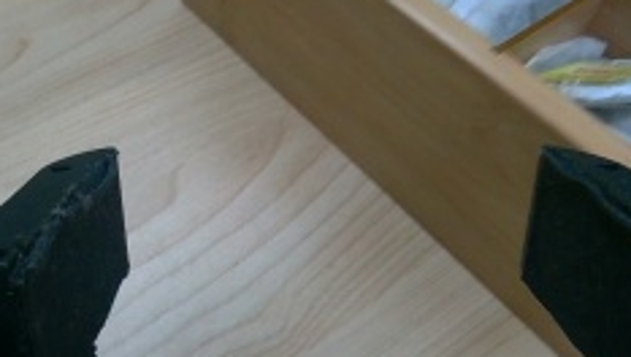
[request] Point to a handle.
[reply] I can't spot any handle.
[request] Depth to the spot at pixel (437, 271), please. No need to be exact. Tell me briefly.
[reply] Roughly 211 mm.
